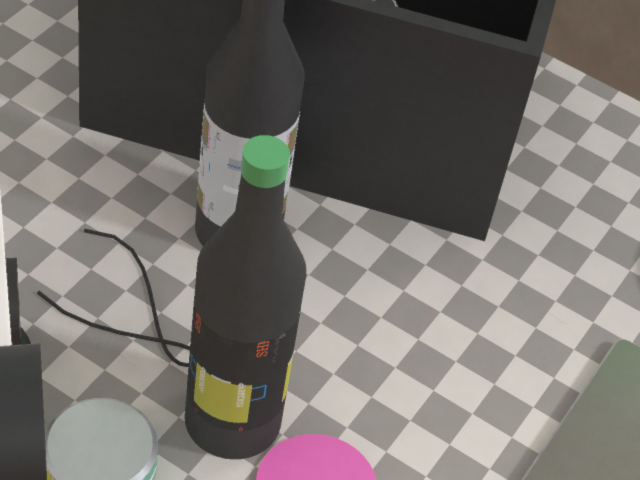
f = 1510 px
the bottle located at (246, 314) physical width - 7.4 cm
